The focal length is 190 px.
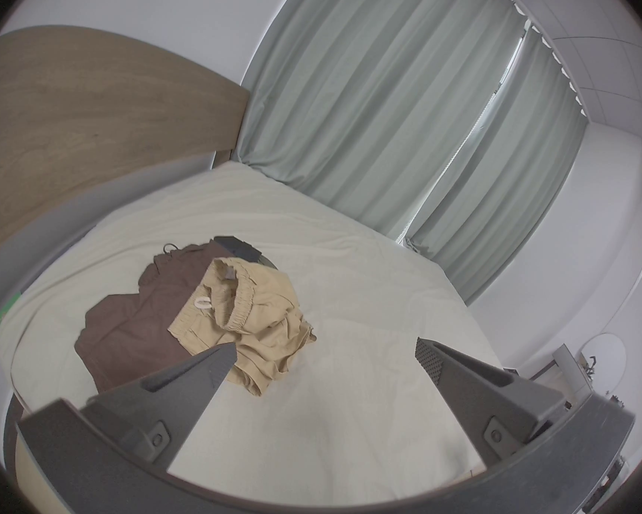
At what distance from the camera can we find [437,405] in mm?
444

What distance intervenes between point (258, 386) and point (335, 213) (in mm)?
1182

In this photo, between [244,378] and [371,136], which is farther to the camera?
[371,136]

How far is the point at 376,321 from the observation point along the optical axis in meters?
0.629

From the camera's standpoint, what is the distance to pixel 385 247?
1.285 metres

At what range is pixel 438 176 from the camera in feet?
4.017

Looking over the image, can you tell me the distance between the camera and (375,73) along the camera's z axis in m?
0.857

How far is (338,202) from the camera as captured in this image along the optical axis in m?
1.395

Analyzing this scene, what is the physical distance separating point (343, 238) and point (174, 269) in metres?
0.826

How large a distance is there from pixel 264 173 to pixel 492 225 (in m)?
2.001

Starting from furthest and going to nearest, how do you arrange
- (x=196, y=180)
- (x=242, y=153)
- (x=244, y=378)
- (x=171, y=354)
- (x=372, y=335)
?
(x=242, y=153)
(x=196, y=180)
(x=372, y=335)
(x=244, y=378)
(x=171, y=354)

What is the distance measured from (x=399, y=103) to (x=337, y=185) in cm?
70.8

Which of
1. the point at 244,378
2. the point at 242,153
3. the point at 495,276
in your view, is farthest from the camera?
the point at 495,276

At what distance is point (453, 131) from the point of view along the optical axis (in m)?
1.031

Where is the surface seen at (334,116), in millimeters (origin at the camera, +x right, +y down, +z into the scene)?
(82, -884, 1040)

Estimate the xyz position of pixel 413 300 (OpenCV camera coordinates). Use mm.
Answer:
(447, 214, 876)

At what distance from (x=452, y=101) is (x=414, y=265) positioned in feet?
3.931

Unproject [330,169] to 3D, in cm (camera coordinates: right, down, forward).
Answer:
(6.4, -60.0, 125.3)

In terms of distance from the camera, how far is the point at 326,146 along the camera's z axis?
114.5 centimetres

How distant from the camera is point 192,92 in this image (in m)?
0.499

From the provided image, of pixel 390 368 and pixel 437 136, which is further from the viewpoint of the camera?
pixel 437 136

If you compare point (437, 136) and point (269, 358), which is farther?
point (437, 136)

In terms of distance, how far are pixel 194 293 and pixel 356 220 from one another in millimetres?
1307
